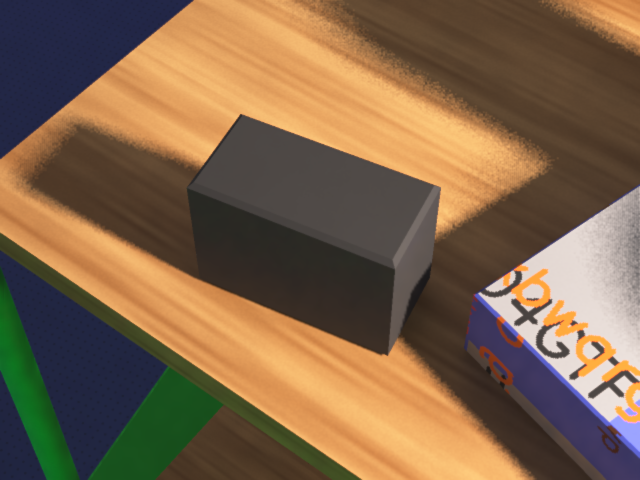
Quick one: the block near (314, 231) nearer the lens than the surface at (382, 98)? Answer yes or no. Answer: Yes.
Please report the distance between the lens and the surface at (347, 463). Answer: 0.301 m.
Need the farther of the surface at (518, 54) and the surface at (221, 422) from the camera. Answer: The surface at (221, 422).
